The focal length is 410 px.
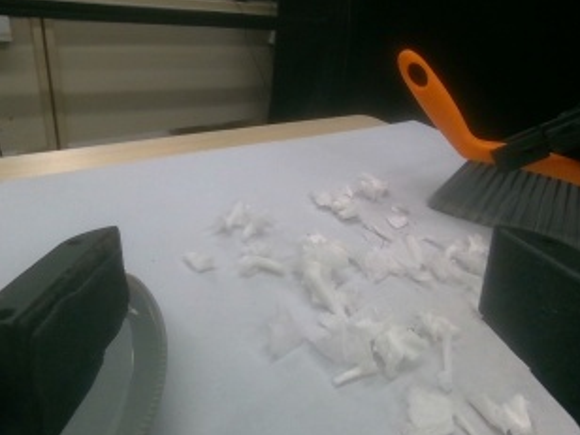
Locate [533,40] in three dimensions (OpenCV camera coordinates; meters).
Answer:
(0.506, -0.369, 0.880)

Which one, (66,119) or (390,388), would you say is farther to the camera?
(66,119)

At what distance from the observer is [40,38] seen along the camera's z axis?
1.196 meters

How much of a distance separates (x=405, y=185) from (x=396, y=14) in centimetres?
94.4

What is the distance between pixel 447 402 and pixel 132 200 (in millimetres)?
273

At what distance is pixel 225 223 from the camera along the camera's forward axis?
0.333 metres

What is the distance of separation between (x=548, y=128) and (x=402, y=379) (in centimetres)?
25.1

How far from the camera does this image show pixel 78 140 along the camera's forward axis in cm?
142.5

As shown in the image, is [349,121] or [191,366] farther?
[349,121]

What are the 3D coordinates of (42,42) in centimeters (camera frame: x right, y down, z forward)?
(-76.1, -53.9, 120.2)

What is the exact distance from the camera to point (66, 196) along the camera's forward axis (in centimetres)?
33.0

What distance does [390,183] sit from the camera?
45.8 centimetres

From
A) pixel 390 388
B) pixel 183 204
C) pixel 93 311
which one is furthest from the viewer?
pixel 183 204

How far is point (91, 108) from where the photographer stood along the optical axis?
1.400 metres

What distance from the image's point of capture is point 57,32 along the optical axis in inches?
48.31

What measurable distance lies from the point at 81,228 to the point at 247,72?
1.575 metres

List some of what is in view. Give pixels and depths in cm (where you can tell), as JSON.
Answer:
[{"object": "orange-handled brush", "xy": [513, 193]}, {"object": "grey dustpan", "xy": [132, 370], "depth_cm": 19.7}]

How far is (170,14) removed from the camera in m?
1.085
